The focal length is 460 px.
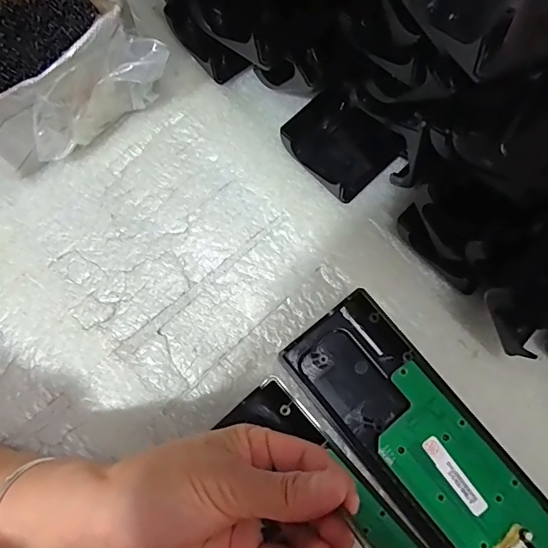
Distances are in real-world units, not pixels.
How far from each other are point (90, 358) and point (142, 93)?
0.18 m

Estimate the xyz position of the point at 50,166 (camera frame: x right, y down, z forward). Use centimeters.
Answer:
(-16.1, -7.7, 32.2)

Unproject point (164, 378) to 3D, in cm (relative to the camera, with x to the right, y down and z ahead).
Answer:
(-7.2, 6.8, 29.6)

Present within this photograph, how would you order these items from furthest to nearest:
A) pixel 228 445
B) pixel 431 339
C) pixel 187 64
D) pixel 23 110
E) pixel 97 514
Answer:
1. pixel 187 64
2. pixel 431 339
3. pixel 23 110
4. pixel 228 445
5. pixel 97 514

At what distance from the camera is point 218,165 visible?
0.34 meters

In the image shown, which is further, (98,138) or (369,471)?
(98,138)

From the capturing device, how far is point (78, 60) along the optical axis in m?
0.27

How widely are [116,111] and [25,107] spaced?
6.8 centimetres

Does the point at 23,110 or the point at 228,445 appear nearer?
the point at 228,445

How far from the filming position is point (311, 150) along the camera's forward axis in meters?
0.33

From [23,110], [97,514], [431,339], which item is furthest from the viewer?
[431,339]

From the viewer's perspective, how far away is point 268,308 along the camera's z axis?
1.021 feet

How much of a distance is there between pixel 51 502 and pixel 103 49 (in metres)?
0.25

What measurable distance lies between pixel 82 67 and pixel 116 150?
0.230 feet

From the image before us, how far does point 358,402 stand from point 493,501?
0.305 feet

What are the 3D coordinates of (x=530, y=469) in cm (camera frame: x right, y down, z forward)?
(15.7, 12.1, 29.9)

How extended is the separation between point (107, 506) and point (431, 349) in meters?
0.21

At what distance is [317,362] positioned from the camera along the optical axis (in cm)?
30.3

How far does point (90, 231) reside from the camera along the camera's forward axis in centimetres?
31.2

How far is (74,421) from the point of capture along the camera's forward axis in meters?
0.28

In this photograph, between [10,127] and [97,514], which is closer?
[97,514]

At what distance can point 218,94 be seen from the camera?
1.135ft

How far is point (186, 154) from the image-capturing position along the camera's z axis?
333mm
